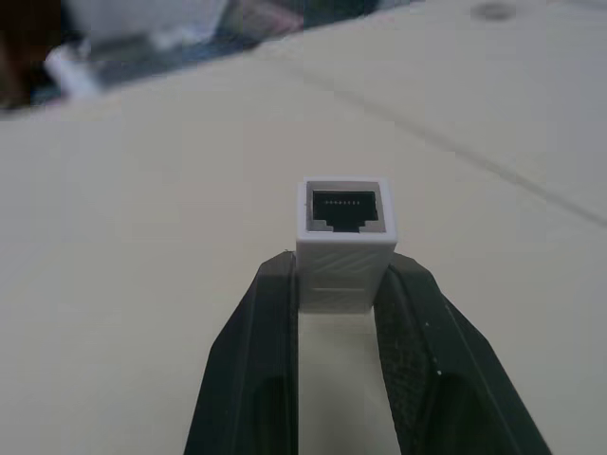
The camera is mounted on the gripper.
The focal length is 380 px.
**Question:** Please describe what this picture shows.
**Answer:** Two dark gripper fingers hold a small white coupler with a dark socket above a pale surface, with blurred items in the background at the upper left.

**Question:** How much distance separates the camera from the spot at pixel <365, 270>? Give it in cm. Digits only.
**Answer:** 8

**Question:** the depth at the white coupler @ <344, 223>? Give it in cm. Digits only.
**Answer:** 8

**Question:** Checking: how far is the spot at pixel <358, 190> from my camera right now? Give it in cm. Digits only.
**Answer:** 8

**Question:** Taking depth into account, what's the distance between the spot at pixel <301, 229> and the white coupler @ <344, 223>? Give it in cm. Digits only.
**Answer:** 1

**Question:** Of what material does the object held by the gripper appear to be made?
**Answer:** Mostly hard plastic

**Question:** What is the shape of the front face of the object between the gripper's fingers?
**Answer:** The front face is approximately square, with a dark opening in it.

